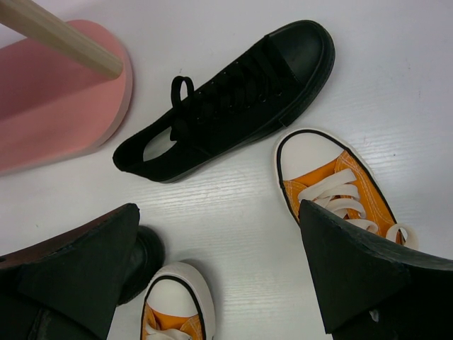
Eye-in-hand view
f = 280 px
Between the claim that the orange shoe near (178, 308) is further left than the black shoe near (257, 95) and the claim that the black shoe near (257, 95) is further left than the orange shoe near (178, 308), which is mistaken, the second claim or the first claim?
(1) the first claim (2) the second claim
Answer:
2
If you reflected this image in a mirror held along its bottom edge, would the reflection show the black shoe near (257, 95) to the right or left of the orange shoe near (178, 308)?
(1) left (2) right
Answer:
2
In a top-to-bottom list of what's in the photo, would the orange shoe near (178, 308) be placed after the black shoe near (257, 95)?
(1) yes (2) no
Answer:
1
